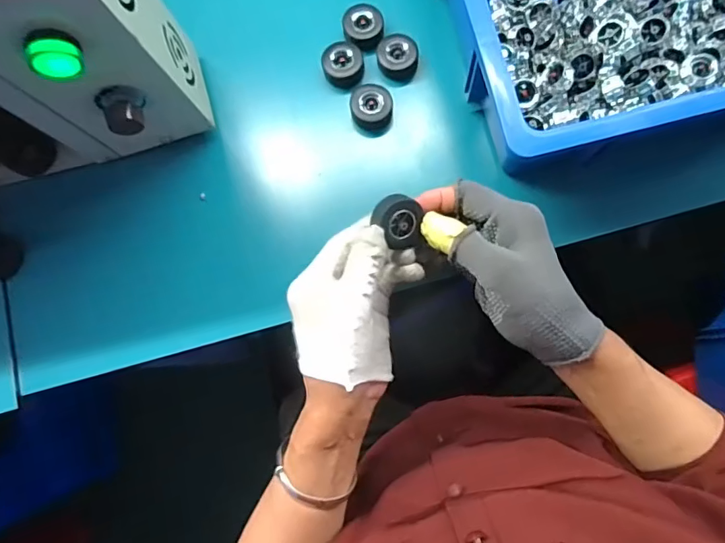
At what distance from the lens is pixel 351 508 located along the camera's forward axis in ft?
1.343

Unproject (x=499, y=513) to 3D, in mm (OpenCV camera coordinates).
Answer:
(88, 154, 302)

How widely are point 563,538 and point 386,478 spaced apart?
0.194 meters

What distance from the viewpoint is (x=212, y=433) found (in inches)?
50.10

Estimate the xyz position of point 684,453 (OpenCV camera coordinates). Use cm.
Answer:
(24.0, 13.5, 34.4)

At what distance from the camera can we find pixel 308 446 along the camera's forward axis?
0.345 m

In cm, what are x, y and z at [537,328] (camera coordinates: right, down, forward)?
(12.1, 3.9, 32.2)

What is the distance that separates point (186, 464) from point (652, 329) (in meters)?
1.157

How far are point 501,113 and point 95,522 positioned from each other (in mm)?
1081

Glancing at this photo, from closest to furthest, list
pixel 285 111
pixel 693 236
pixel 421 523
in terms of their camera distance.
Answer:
pixel 421 523 < pixel 285 111 < pixel 693 236

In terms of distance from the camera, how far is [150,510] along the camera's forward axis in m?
1.096

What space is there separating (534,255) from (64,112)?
0.349 metres

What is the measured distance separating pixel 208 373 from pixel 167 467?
0.241m

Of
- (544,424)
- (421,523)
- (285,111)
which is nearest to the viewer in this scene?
(421,523)

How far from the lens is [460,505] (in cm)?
32.4

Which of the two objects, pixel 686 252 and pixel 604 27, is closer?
pixel 604 27

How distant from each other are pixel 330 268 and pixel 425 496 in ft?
0.620

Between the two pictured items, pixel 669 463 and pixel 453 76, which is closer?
pixel 669 463

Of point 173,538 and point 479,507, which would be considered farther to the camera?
point 173,538

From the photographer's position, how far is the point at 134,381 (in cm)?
113.6

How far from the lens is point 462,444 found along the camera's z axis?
0.413 m

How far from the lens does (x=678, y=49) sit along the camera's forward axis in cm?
36.5

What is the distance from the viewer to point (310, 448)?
1.133ft
